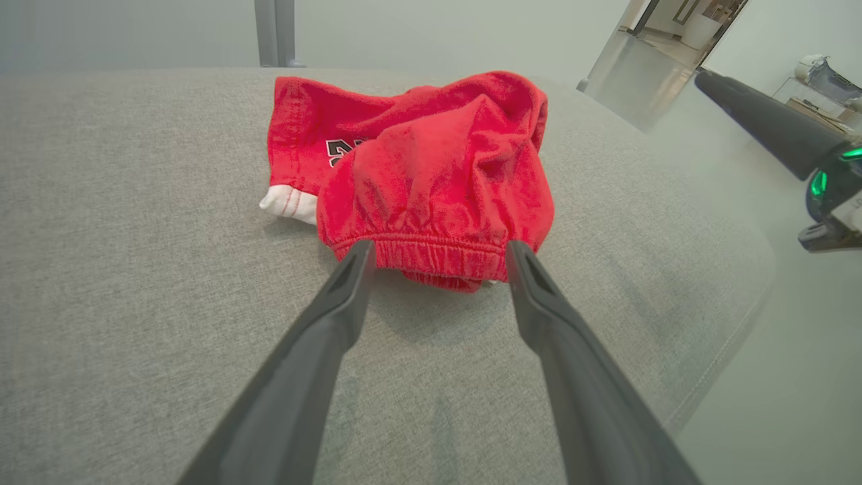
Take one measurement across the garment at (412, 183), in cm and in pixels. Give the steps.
True span ≈ 15.3 cm
Edge pixels: (271, 187), (546, 180)
Span in the image = √((546 − 271)² + (187 − 180)²) = 275 px
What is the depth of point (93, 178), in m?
0.195
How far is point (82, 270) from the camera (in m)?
0.158
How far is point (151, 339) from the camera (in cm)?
14.9
